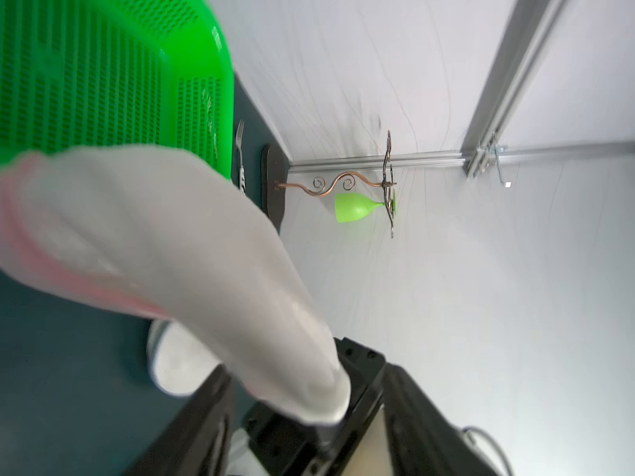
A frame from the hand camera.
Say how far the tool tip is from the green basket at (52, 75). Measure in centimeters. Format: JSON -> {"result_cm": 37.1}
